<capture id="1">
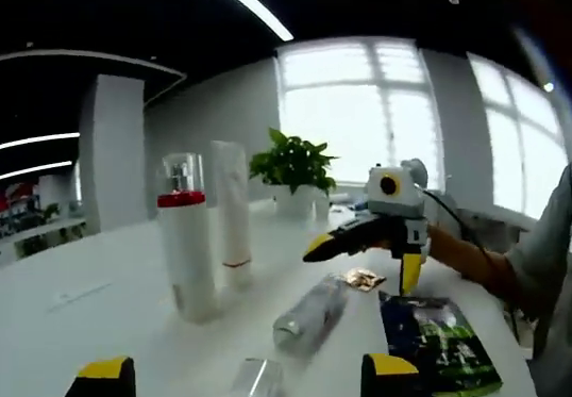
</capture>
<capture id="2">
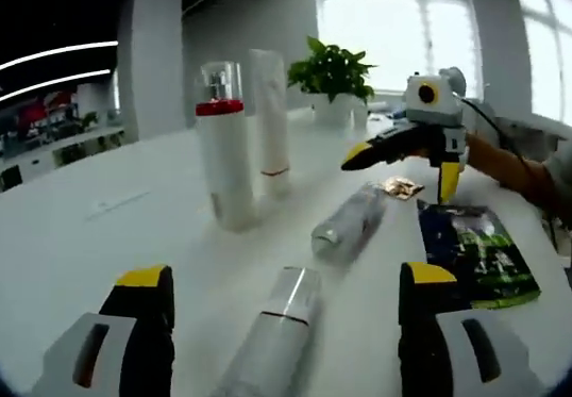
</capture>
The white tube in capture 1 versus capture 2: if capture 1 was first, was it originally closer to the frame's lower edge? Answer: Yes
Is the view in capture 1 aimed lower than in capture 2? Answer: No
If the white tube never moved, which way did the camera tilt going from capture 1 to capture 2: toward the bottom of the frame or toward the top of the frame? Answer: Toward the bottom of the frame
